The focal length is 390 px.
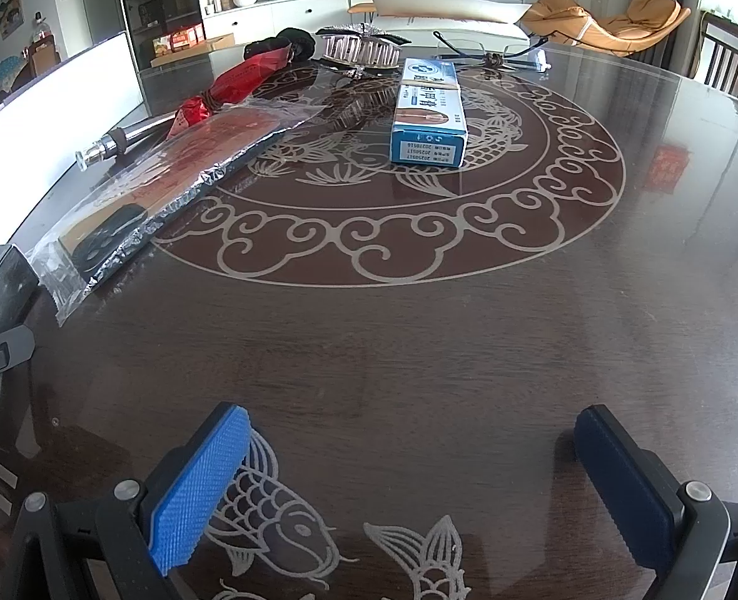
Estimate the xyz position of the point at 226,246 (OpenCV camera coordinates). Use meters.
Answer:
(-0.068, -0.025, 0.173)

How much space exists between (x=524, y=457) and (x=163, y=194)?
21.2 centimetres

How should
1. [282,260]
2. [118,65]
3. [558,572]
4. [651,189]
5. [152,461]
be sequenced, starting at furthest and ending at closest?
[118,65] > [651,189] > [282,260] > [152,461] > [558,572]

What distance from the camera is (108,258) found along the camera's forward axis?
0.533 feet

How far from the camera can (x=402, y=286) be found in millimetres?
148

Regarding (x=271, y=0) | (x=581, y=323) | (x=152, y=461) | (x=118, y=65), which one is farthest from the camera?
(x=271, y=0)

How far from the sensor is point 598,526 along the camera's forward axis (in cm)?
8.3

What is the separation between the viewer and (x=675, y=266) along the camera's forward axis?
0.467 feet

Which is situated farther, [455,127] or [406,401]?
[455,127]

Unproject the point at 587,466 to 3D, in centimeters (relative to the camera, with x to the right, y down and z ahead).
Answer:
(6.1, 4.8, 9.0)

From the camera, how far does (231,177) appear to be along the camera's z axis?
215mm

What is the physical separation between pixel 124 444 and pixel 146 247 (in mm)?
109

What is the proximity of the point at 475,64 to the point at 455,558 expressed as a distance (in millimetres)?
412

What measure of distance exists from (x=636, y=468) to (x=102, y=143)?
0.38 m

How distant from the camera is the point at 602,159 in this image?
0.20m

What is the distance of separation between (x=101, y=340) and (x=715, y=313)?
0.28 meters

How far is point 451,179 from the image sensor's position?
0.19 meters

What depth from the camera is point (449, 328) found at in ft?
0.44

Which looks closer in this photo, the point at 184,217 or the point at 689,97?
the point at 184,217

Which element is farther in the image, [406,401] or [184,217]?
[184,217]

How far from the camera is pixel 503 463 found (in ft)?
0.33

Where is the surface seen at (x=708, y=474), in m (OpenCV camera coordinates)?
(0.114, 0.061, 0.082)

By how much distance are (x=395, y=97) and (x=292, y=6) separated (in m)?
2.76
